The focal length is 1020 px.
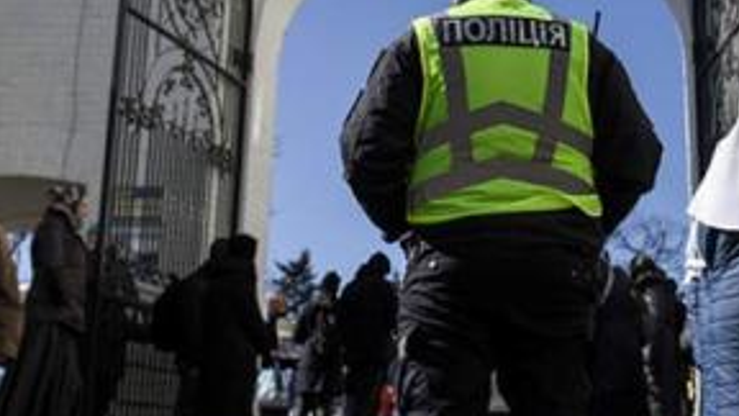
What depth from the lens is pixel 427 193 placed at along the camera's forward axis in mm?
2588

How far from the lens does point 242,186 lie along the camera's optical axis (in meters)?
10.4

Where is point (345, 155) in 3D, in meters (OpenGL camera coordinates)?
(-0.05, 0.13, -2.65)

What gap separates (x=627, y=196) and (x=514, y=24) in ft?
1.84

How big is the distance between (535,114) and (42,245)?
5.18 meters

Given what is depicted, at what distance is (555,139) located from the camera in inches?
102

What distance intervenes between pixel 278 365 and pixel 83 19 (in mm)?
4460

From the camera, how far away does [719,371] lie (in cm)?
413

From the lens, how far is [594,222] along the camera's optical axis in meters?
2.61

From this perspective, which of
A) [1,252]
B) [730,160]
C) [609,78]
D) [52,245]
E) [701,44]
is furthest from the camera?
[701,44]

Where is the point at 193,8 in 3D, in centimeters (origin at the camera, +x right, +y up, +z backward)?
(-155, 180, -972)

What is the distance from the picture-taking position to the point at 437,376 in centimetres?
244

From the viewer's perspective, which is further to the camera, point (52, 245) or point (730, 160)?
point (52, 245)

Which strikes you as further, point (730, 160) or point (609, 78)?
point (730, 160)

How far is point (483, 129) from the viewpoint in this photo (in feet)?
8.44

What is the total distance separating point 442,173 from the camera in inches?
101

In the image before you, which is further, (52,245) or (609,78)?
(52,245)

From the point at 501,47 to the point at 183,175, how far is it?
6996 mm

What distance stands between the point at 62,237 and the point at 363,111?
4945 millimetres

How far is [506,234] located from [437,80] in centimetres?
47

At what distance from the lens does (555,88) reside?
263 centimetres

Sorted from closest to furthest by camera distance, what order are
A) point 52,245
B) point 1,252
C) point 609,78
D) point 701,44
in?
point 609,78, point 1,252, point 52,245, point 701,44

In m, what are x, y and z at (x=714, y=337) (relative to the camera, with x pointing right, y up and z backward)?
(1.47, -0.55, -4.17)
